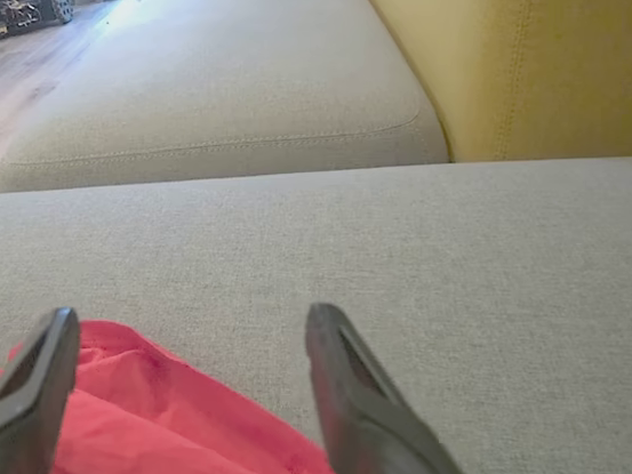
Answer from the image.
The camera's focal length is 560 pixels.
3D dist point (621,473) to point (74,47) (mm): 2843
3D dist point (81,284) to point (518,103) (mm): 461
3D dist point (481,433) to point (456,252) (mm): 132
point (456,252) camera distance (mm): 361
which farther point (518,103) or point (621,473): point (518,103)
